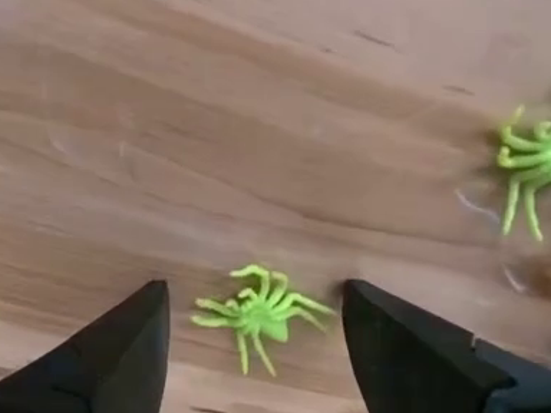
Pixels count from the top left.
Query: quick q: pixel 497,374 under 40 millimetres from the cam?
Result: No.
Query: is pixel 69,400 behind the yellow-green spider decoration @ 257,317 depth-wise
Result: No.
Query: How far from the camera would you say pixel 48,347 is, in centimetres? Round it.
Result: 11 centimetres.
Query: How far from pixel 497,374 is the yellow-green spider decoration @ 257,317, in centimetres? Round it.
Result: 6 centimetres.
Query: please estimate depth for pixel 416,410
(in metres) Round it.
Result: 0.08 metres.
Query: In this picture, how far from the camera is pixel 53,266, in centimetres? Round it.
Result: 10 centimetres.
